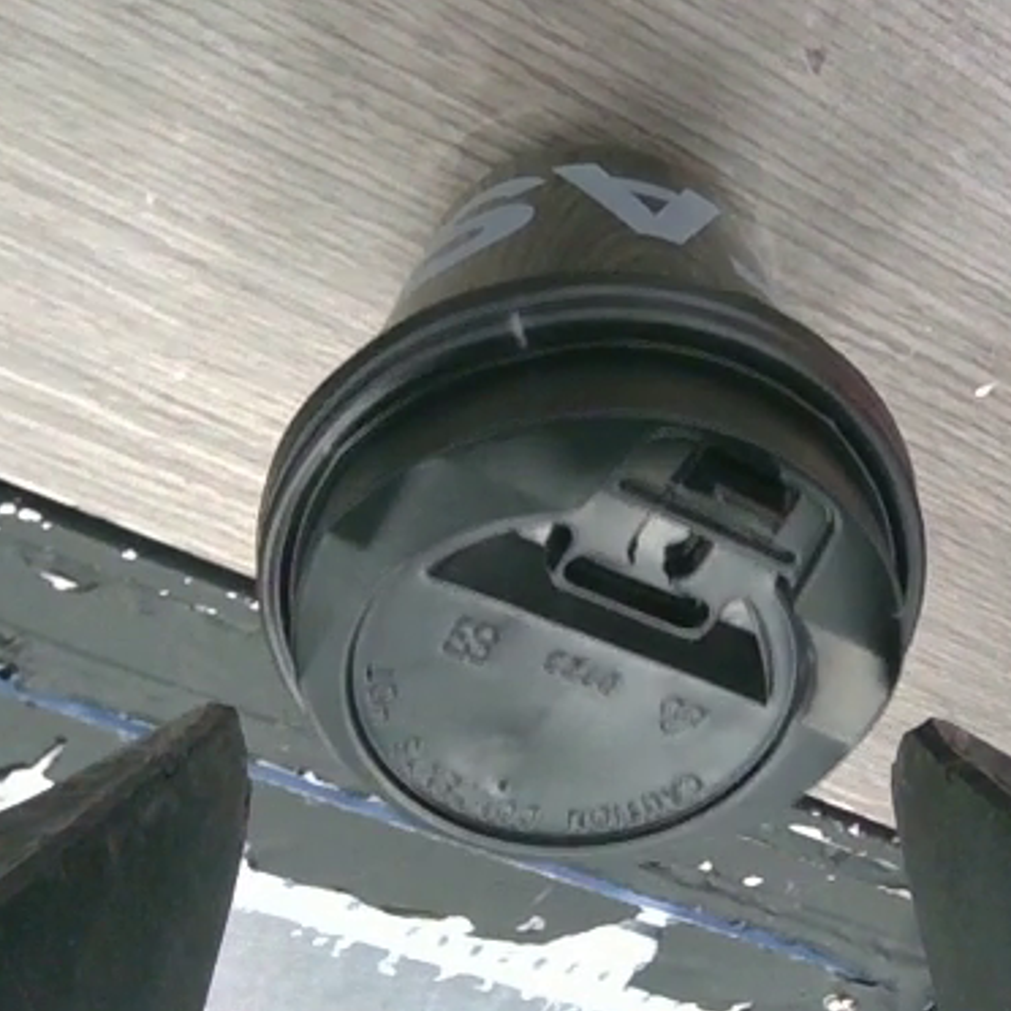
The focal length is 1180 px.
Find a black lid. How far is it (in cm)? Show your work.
Pixel: (593, 558)
Edges: (262, 569), (919, 569)
Size in pixels = 919 − 262 = 657 px
Actual size ≈ 8.3 cm
Distance = focal length × actual size ÷ size in pixels = 1180 × 8.3 ÷ 657 = 14.9 cm
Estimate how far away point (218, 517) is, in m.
0.274
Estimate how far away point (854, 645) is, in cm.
14.9
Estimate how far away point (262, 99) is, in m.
0.210
